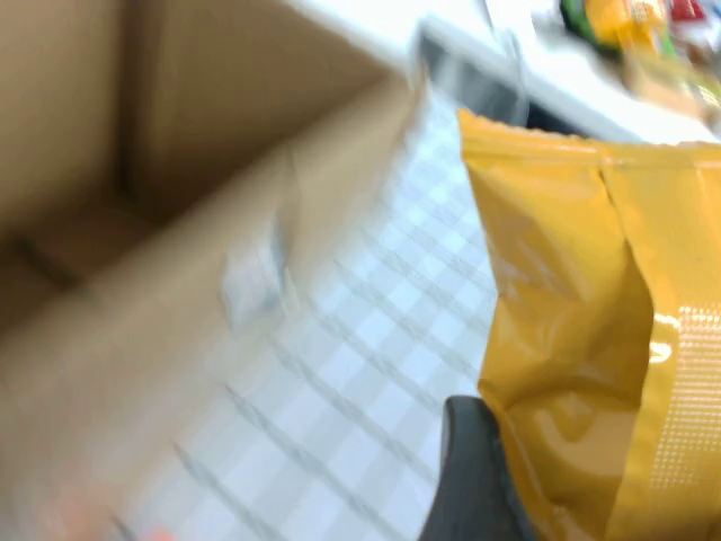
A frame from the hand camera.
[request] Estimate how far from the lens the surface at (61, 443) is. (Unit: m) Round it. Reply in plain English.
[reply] 0.23m from the camera.
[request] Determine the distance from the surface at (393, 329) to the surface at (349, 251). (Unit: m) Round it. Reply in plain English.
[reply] 0.08m
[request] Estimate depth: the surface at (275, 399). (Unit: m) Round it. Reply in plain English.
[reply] 0.42m, roughly.
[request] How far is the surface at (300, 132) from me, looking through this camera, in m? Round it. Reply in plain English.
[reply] It's about 0.37m away.
